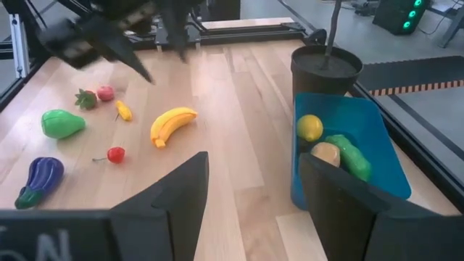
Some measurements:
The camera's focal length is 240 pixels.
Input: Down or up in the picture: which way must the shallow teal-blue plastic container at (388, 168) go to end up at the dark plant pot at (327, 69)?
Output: up
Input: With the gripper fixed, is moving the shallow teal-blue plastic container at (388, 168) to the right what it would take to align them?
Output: no
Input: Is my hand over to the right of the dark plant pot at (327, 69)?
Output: no
